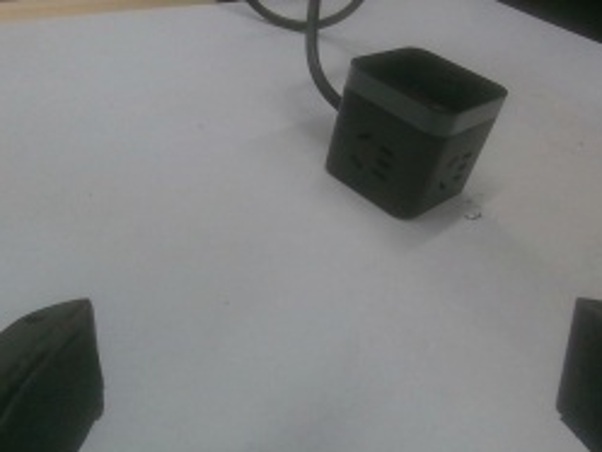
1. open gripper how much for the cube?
0.074 meters.
